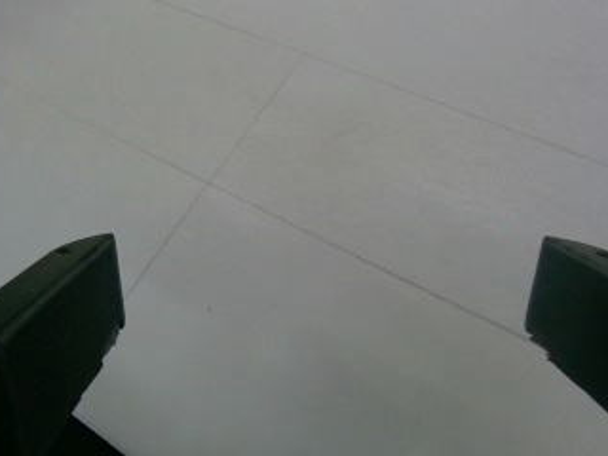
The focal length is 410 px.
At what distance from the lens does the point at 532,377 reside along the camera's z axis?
0.157 metres

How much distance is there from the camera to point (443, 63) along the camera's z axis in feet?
0.721

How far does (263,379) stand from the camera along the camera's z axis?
158 mm

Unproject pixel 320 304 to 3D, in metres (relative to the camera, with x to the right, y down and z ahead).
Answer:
(0.006, 0.031, 0.169)

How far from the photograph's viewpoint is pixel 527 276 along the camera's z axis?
17.2cm

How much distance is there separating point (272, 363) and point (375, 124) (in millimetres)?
123

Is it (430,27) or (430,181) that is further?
(430,27)

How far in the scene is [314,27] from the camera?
23.3cm

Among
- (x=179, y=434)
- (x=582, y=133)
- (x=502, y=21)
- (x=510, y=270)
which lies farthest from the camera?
(x=502, y=21)

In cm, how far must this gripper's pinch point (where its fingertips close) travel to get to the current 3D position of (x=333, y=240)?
6.9

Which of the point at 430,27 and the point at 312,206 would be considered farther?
the point at 430,27

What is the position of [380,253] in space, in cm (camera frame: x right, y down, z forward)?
(3.3, 1.1, 17.8)

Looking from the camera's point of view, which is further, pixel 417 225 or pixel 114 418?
pixel 417 225

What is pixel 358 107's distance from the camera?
21.0 cm

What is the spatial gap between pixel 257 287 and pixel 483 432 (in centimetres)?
9.9

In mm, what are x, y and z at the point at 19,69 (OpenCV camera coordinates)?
(-163, -91, 227)

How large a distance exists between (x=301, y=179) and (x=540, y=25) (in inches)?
6.31

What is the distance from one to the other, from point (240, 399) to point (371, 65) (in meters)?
0.176

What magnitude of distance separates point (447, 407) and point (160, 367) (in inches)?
4.32

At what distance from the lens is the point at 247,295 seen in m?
0.172

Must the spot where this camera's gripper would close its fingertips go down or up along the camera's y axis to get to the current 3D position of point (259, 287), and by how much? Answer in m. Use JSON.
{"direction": "down", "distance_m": 0.019}

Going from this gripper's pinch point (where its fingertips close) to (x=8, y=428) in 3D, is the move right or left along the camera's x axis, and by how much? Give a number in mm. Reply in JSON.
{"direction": "left", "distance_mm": 43}

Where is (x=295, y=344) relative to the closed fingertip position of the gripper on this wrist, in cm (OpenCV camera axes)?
(-0.7, 4.0, 5.0)

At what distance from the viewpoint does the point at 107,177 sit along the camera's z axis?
197 mm

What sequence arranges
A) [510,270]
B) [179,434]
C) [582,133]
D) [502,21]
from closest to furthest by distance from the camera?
[179,434]
[510,270]
[582,133]
[502,21]

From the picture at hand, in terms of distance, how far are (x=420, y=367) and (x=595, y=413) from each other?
0.061 metres

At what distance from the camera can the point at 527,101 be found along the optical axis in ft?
0.683
